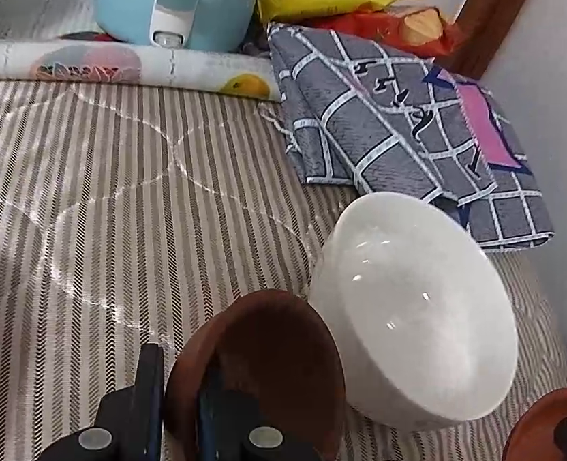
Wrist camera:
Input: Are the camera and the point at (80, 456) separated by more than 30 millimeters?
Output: Yep
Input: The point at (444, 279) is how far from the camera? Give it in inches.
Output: 9 inches
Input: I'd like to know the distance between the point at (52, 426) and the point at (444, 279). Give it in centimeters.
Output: 21 centimeters
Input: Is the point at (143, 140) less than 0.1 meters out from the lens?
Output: Nope
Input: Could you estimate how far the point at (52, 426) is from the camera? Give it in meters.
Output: 0.14 meters
